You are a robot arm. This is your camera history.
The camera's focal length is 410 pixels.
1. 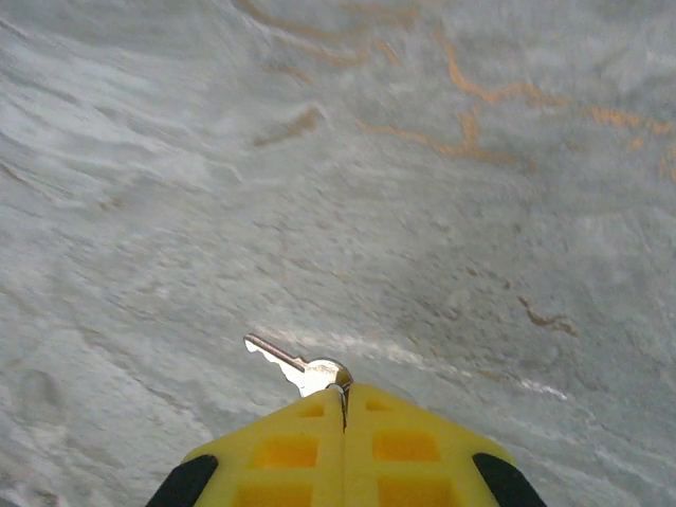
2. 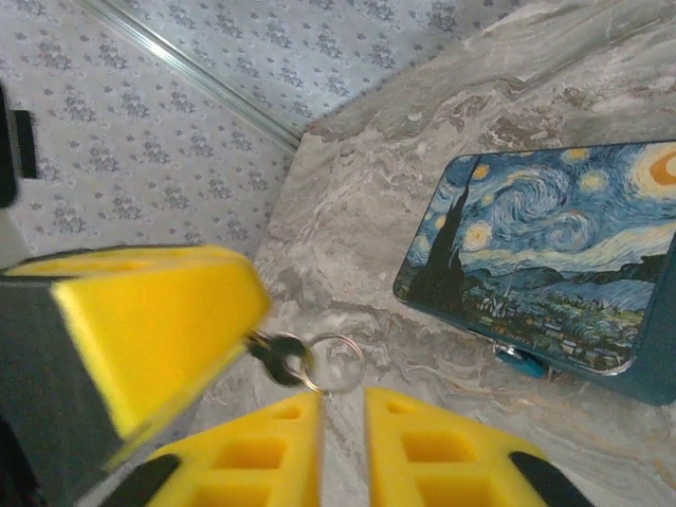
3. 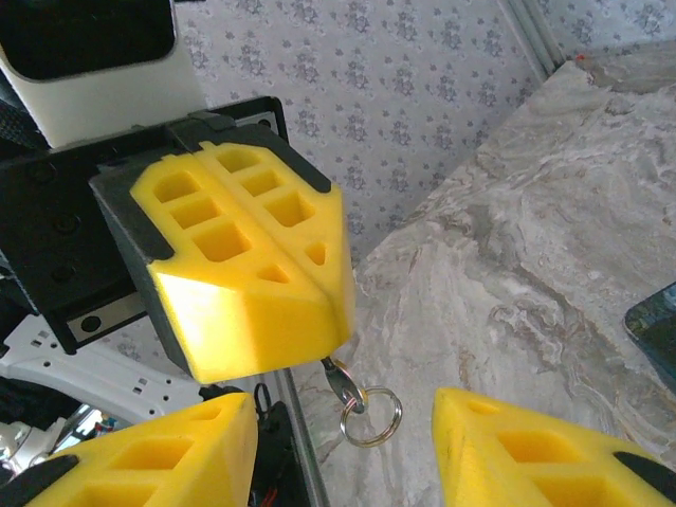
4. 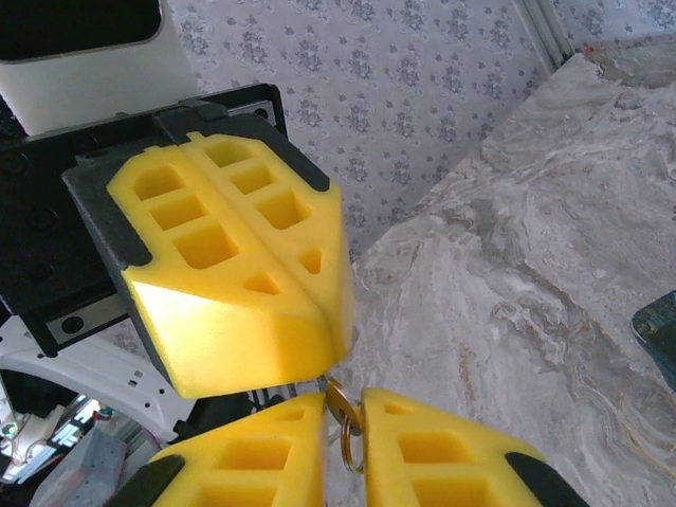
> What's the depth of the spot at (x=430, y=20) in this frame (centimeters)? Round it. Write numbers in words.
sixty-eight centimetres
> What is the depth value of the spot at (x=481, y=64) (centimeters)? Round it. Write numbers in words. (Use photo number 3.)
seventy-four centimetres
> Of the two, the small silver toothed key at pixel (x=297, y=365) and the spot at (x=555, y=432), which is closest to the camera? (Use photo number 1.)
the spot at (x=555, y=432)
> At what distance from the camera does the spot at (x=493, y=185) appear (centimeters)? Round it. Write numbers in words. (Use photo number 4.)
sixty centimetres
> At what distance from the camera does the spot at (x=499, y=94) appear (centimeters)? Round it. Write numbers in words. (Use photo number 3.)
seventy-seven centimetres
